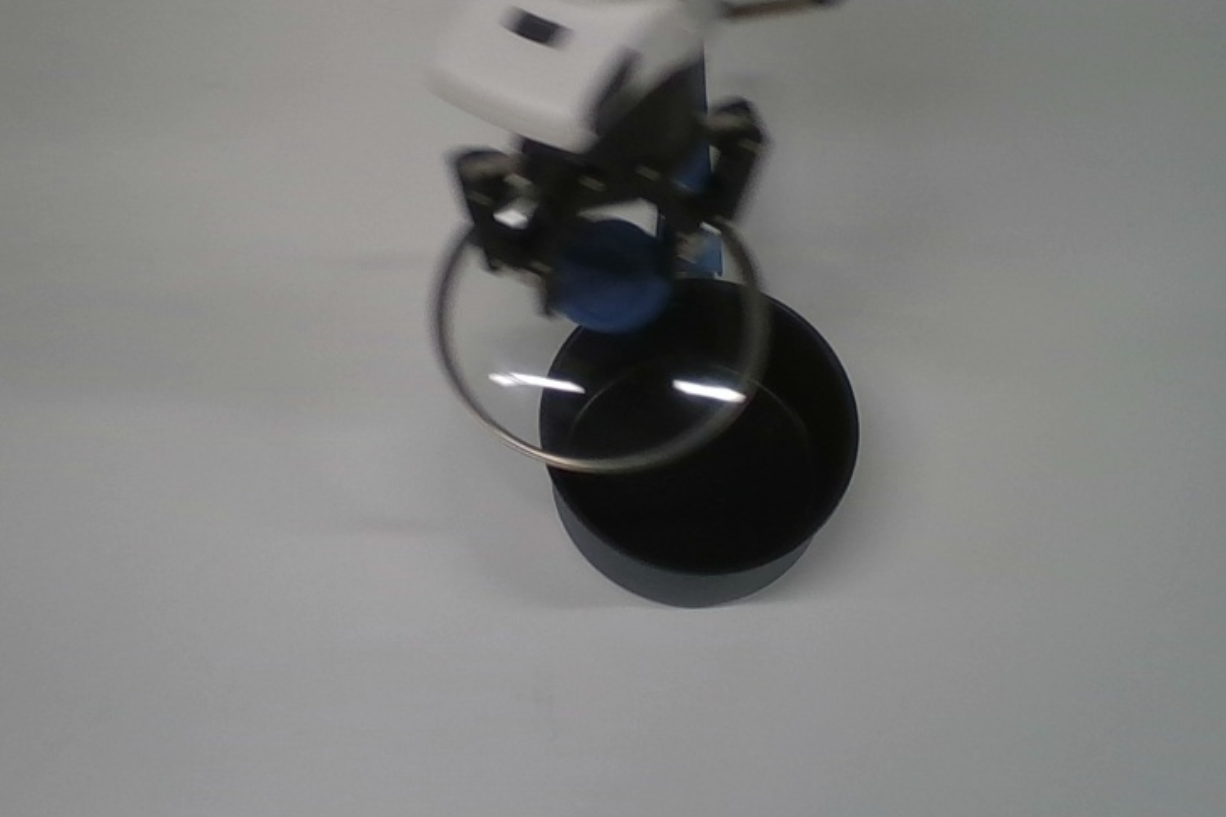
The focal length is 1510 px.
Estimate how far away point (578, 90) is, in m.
0.529
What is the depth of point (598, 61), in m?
0.533
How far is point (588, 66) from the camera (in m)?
0.531
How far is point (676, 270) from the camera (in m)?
0.724
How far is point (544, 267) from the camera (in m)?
0.691
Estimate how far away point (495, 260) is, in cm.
68.1
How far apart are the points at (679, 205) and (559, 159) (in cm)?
6.5
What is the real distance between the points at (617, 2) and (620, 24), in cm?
0.9
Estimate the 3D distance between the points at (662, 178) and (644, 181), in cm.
0.9
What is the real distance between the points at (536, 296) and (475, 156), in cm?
9.0
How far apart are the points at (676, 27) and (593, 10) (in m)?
0.034
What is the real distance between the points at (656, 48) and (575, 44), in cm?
3.4
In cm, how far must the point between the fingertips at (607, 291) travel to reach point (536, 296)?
4.0
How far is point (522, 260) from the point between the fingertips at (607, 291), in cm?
6.1
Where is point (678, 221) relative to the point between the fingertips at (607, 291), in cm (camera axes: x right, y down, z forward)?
3.3, -3.0, -4.6
